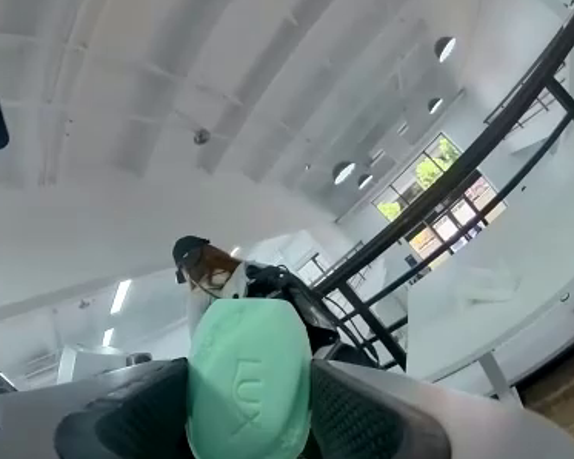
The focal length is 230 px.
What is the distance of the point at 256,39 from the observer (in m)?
2.83

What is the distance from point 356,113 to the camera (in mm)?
5826

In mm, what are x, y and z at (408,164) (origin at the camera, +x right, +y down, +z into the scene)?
(4262, -2297, 7780)

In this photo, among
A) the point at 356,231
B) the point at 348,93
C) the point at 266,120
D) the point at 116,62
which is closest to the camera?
the point at 116,62

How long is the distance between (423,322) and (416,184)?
8.33m

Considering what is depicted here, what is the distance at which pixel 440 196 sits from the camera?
0.97m

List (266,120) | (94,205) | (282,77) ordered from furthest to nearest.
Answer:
(266,120) → (282,77) → (94,205)

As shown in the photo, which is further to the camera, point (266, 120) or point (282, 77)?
point (266, 120)

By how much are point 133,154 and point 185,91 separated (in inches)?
44.08

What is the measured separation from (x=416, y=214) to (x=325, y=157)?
5.88 m

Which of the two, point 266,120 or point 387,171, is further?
point 387,171

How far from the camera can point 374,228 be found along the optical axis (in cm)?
805.2

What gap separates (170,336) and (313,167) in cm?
636.0

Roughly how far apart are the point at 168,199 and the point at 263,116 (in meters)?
2.39

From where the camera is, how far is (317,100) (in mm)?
4765

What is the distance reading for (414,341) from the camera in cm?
55.1

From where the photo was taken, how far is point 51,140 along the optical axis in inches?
60.13

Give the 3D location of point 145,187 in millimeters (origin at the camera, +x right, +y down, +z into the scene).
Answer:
(-1996, -643, 2924)

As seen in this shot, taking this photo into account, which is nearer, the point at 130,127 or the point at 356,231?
the point at 130,127

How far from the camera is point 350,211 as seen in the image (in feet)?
27.64

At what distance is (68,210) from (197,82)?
228.8 cm

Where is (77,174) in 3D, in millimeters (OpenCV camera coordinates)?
(-2504, -734, 2128)

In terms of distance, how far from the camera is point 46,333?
3.21m
